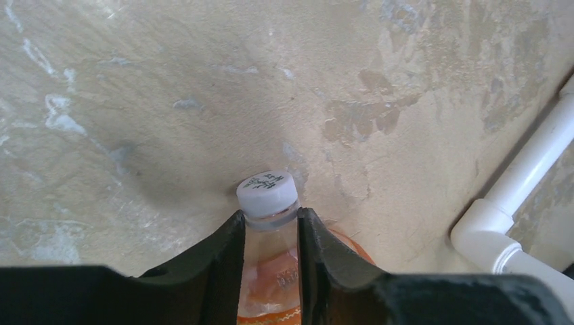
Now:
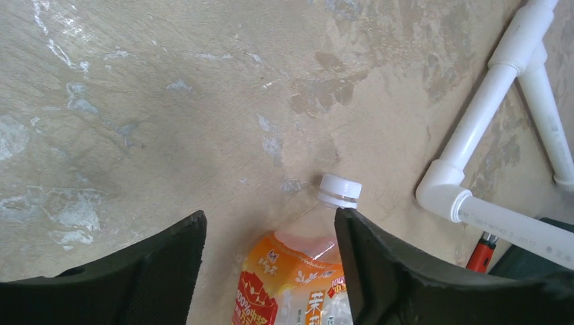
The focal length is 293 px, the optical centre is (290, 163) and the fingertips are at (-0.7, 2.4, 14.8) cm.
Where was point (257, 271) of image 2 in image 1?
out of view
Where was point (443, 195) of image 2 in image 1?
[486, 245]
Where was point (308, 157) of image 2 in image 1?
[335, 191]
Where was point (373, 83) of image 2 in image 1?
[423, 109]
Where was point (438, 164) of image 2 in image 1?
[482, 204]
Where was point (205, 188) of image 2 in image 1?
[210, 223]
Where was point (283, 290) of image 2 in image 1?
out of view
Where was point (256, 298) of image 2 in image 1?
out of view
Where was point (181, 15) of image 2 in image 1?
[199, 15]
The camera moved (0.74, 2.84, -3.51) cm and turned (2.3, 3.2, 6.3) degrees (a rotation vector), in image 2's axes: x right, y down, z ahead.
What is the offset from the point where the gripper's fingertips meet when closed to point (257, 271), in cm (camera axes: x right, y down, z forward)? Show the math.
Same point in image 1: out of view, so can't triangulate
Estimated depth: about 19.4 cm
Right of the camera = (x - centre x) * depth / focal length = (257 - 290) * 19.4 / 293 = -2.2 cm
Down from the camera = (y - centre y) * depth / focal length = (271 - 163) * 19.4 / 293 = 7.2 cm
From the fingertips = (right, down, depth) - fingertips = (-2.2, 7.2, 19.4) - (-0.7, 2.4, 14.8) = (-1.5, 4.8, 4.6) cm
Would closing now pinch that exact spot? no
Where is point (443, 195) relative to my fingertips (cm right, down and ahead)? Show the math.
Same point in image 1: (486, 245)
Lens distortion: small
Corrected for the turn = (486, 245) rotated by (-2.3, -3.2, -6.3) degrees = (473, 234)
Disparity in y = 234 - 195 = 39 px
Pixels from centre = 234 - 163 = 71 px
Depth = (focal length * move down - pixels from centre * move ahead) / disparity = (293 * 2.84 - 71 * (-3.51)) / 39 = (832.12 - (-249.21)) / 39 = 1081.33 / 39 = 27.7 cm
Right of the camera = (x - centre x) * depth / focal length = (443 - 290) * 27.7 / 293 = 14.5 cm
Down from the camera = (y - centre y) * depth / focal length = (195 - 163) * 27.7 / 293 = 3.0 cm
From the fingertips = (right, down, depth) - fingertips = (14.5, 3.0, 27.7) - (-0.7, 2.4, 14.8) = (15.2, 0.6, 12.9) cm
Would closing now pinch that exact spot? no
